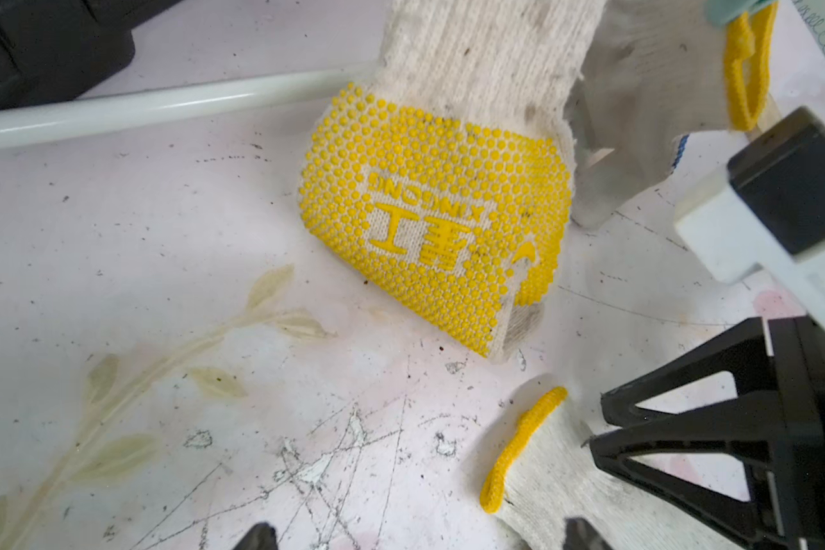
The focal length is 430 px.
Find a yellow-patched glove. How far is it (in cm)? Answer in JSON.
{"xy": [435, 188], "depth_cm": 16.8}
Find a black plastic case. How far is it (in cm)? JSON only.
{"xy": [8, 9], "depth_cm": 14.9}
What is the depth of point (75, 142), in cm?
19.6
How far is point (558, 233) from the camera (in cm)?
18.7
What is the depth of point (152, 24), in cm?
22.3
